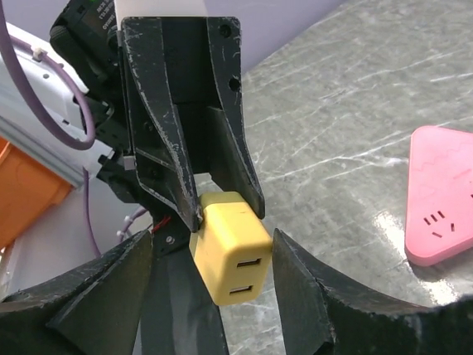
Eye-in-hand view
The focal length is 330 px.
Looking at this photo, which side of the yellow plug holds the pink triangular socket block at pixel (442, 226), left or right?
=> right
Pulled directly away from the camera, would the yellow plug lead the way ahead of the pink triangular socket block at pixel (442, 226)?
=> no
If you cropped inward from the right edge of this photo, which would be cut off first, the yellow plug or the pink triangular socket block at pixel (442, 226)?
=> the pink triangular socket block
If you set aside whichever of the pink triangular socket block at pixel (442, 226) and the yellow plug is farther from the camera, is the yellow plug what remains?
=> yes
